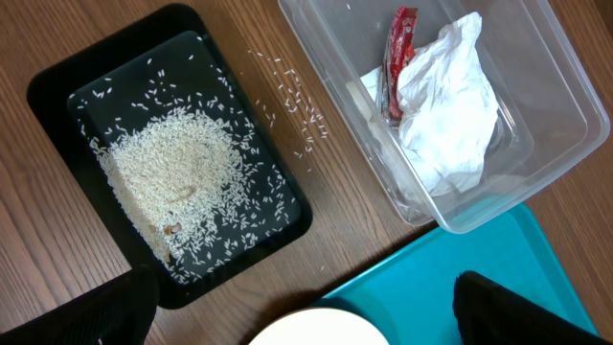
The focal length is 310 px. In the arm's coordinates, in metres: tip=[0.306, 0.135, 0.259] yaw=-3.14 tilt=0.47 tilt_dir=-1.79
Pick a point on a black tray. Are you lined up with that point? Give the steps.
Black tray: pixel (79, 73)
Spot straight below the gripper: (281, 203)
Error right in the picture ~ -0.211 m
Error up in the picture ~ 0.134 m
Picture right, in the arm's axes = (cos(yaw), sin(yaw)) = (cos(-3.14), sin(-3.14)) = (-1.000, -0.002)
Picture up, in the arm's axes = (-sin(yaw), cos(yaw)) = (0.002, -1.000)
Move = error right * picture right + error up * picture up = -0.211 * (-1.000, -0.002) + 0.134 * (0.002, -1.000) = (0.211, -0.134) m
New position = tip + move = (0.306, 0.135) + (0.211, -0.134) = (0.517, 0.001) m
Distance to move = sqrt(0.211**2 + (-0.134)**2) = 0.250 m
Lined up (within 0.02 m)? 0.250 >= 0.02, so no
